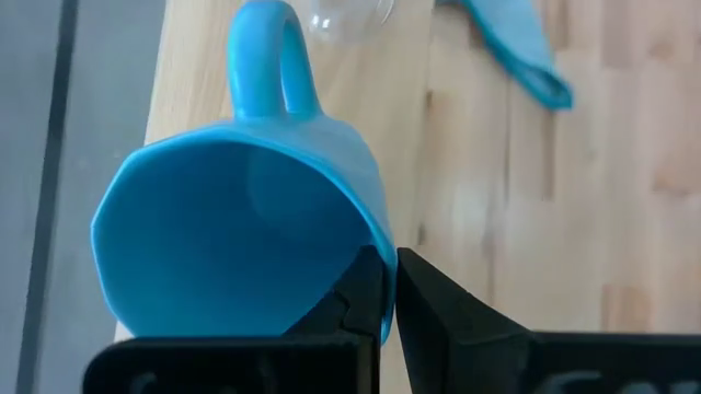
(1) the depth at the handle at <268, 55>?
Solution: 10.7 cm
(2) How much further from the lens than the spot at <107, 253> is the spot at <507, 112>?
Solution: 26.4 cm
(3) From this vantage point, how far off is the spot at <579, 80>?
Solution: 36.1 cm
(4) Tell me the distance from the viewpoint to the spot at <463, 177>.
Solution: 36.7 cm
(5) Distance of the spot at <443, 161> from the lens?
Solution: 37.2 cm
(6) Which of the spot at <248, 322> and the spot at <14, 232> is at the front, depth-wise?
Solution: the spot at <248, 322>
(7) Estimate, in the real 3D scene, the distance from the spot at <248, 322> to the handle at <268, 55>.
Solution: 9.4 cm
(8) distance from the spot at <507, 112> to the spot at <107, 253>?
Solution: 36.8 cm
